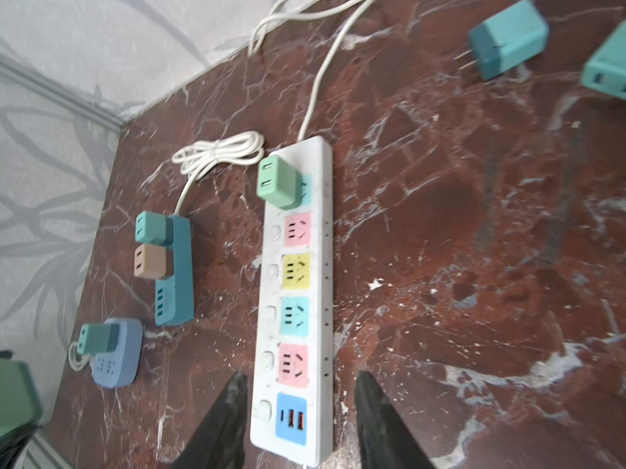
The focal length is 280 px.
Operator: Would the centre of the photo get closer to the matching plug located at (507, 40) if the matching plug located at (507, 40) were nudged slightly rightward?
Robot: no
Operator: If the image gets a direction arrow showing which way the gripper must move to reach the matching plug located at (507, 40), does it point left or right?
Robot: right
